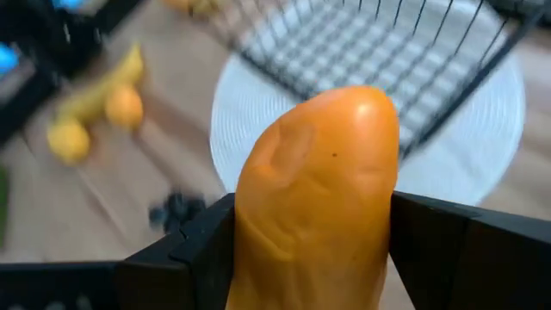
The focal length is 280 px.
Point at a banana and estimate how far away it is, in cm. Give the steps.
Position in the image: (83, 106)
Edge pixels: (71, 117), (142, 61)
Span in the image = sqrt((142 - 71)^2 + (117 - 61)^2) = 90 px
Physical span ≈ 14.3 cm
Depth = focal length * physical span / span in the image = 280 * 14.3 / 90 = 44.5 cm
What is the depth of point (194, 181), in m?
0.36
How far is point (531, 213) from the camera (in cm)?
24.3
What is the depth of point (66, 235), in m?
0.39
